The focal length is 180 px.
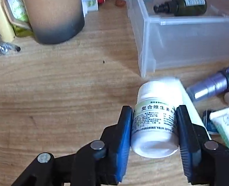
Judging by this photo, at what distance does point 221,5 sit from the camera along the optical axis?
28.4 centimetres

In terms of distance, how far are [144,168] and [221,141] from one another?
0.080m

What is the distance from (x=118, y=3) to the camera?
0.310 meters

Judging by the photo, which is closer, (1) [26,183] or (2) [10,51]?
(1) [26,183]

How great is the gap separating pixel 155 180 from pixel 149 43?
0.425ft

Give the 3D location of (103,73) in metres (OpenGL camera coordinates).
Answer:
(-0.014, 0.022, -0.217)

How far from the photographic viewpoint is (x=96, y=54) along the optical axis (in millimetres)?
239

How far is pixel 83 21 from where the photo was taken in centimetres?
27.0

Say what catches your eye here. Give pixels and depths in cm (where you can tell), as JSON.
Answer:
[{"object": "purple tube", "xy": [222, 78], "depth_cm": 16.8}, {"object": "white tube", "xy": [228, 131], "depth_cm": 13.8}, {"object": "white pill bottle", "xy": [160, 93], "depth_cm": 11.4}, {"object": "dark green bottle", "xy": [181, 5], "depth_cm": 24.2}, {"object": "clear plastic bin", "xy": [213, 49]}]

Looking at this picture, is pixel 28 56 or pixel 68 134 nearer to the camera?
pixel 68 134

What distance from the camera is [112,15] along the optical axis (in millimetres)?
297

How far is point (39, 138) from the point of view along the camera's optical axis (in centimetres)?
17.3

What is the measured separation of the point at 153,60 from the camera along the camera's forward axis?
7.67 inches

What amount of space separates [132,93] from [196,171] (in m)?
0.135

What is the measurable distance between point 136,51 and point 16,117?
177mm

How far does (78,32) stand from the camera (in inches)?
10.24

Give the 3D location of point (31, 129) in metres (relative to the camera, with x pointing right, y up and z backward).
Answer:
(-0.092, -0.041, -0.180)

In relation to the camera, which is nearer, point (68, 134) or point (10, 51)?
point (68, 134)
